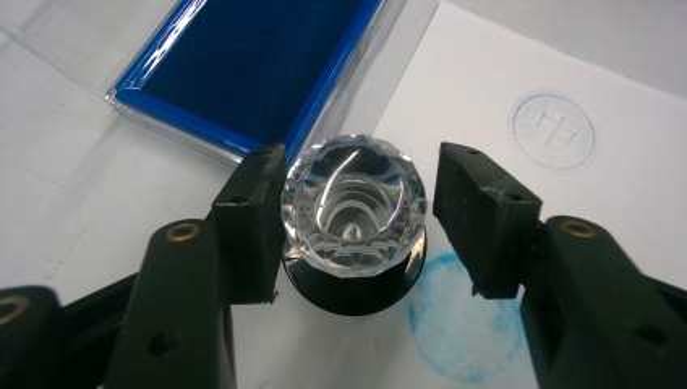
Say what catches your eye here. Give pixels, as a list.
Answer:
- stamp (354, 216)

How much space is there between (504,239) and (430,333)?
7.1 cm

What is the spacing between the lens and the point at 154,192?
151mm

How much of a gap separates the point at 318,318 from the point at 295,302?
0.011m

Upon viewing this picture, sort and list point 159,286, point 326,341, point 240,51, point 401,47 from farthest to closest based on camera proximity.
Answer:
1. point 401,47
2. point 240,51
3. point 326,341
4. point 159,286

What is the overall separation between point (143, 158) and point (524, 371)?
0.181 metres

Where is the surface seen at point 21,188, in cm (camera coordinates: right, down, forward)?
(-13.8, -0.2, 15.0)

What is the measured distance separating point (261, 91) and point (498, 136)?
0.109 m

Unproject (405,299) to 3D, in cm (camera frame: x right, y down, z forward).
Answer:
(2.6, 4.2, 14.1)

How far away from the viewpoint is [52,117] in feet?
0.525

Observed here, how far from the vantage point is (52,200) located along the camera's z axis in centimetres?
14.9

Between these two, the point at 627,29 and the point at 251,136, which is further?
the point at 627,29

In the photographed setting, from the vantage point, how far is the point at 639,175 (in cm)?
16.0

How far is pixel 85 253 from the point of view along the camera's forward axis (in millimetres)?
142

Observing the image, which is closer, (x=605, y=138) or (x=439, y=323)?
(x=439, y=323)

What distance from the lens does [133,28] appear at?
176 millimetres

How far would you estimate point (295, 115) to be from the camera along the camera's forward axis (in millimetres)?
147

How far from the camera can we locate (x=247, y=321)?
136mm
